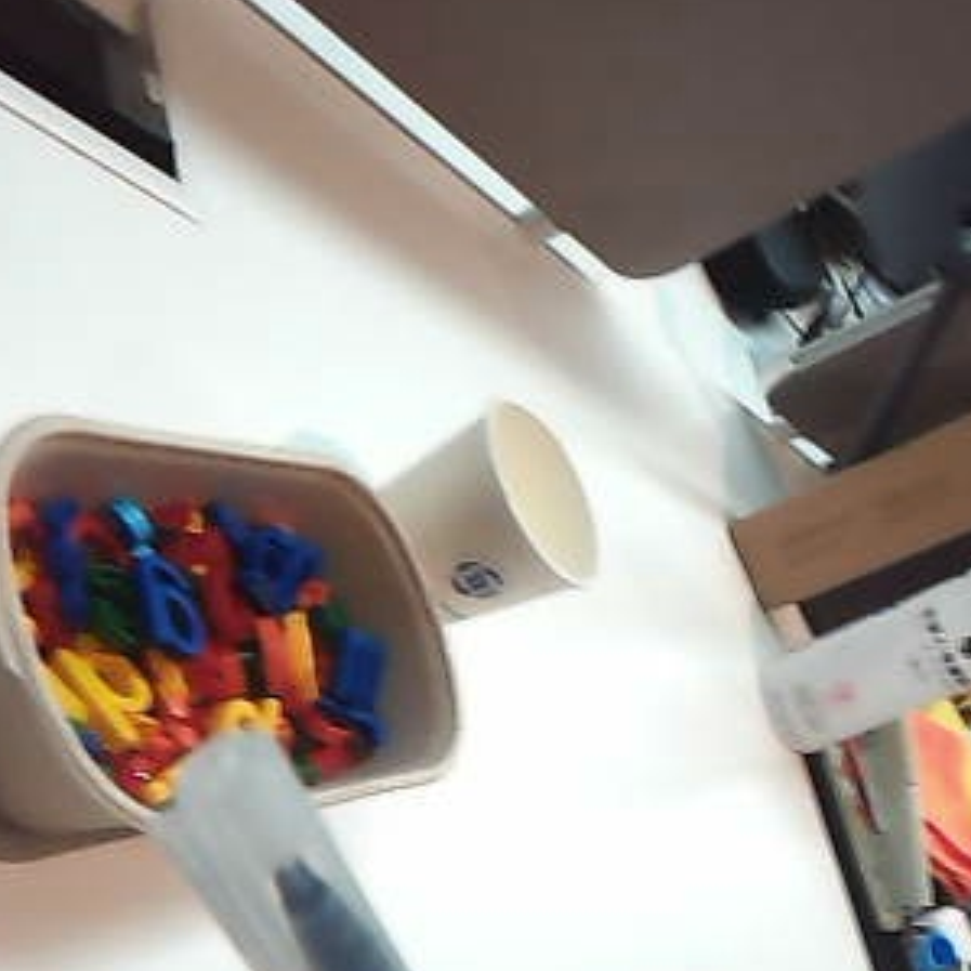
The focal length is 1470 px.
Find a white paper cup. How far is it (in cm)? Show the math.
Position in the image: (491, 511)
Edges: (455, 437), (532, 595)
Apparent size = √((532 − 455)² + (595 − 437)²) = 176 px
Actual size ≈ 6.1 cm
Distance from the camera = focal length × actual size ÷ apparent size = 1470 × 6.1 ÷ 176 = 50.9 cm
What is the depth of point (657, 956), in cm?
66.1
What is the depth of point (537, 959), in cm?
56.9
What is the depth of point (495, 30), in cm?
70.3
